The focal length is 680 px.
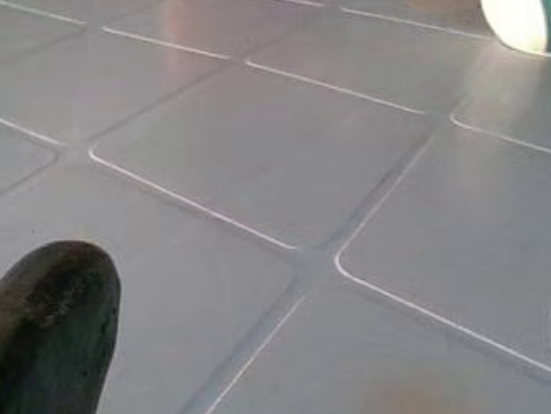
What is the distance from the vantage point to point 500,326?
6.37 inches

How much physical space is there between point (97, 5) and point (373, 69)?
0.200 metres

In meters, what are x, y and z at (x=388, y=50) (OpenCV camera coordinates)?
(0.055, -0.076, 0.336)

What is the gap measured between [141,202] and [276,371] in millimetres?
86

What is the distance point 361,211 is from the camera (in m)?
0.208

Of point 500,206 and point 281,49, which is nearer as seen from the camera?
point 500,206

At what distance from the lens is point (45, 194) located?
0.222 m

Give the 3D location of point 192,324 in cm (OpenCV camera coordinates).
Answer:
(-2.0, 2.9, 16.5)

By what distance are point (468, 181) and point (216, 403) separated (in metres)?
0.122

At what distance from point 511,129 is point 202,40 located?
17.1 cm

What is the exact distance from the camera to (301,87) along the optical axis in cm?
29.7

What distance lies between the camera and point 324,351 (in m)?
0.156

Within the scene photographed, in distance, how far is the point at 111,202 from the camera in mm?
216

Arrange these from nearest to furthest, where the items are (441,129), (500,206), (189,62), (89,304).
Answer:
(89,304), (500,206), (441,129), (189,62)

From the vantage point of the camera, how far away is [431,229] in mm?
199

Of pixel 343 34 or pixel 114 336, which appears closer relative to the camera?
pixel 114 336

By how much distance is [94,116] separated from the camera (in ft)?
0.904

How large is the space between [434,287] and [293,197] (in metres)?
0.060

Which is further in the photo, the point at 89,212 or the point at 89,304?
the point at 89,212

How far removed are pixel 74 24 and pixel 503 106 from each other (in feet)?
0.802

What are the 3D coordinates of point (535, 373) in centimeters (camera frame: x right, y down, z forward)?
(5.8, 3.7, 14.8)

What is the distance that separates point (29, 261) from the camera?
0.300ft

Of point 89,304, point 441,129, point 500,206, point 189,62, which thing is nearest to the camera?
point 89,304
